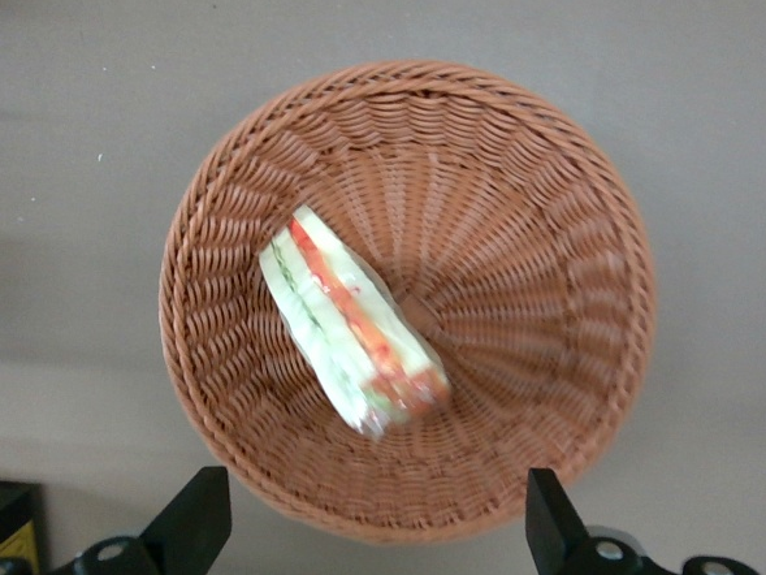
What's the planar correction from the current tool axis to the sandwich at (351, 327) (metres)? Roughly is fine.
It's 0.02 metres to the left and 0.03 metres up.
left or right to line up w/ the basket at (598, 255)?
From what I can see, right.
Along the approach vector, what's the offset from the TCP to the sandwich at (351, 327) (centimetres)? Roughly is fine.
The sandwich at (351, 327): 9 centimetres.
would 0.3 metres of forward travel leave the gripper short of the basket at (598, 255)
no
